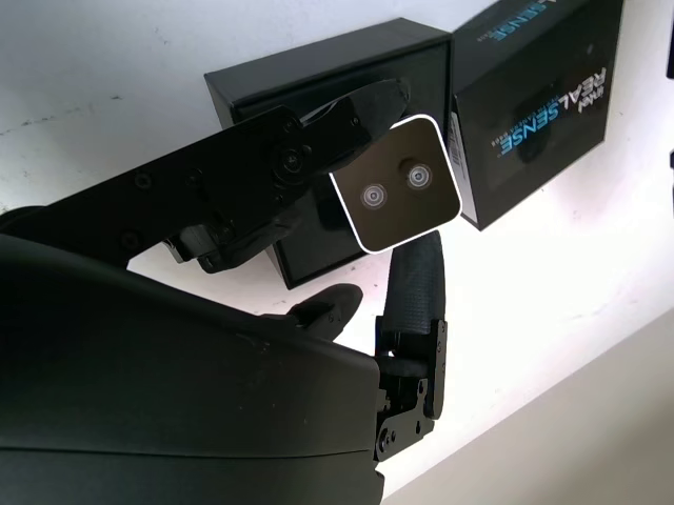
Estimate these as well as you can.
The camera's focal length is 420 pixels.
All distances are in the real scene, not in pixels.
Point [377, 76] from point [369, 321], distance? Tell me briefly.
approx 19.6 cm
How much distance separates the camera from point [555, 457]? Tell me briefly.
About 72.2 cm from the camera.
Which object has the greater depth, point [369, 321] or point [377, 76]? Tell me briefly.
Probably point [369, 321].
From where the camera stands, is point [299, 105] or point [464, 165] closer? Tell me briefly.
Going with point [299, 105].
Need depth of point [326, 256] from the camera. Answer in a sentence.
It's about 18.7 cm away.
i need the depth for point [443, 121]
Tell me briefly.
Estimated at 17.5 cm.
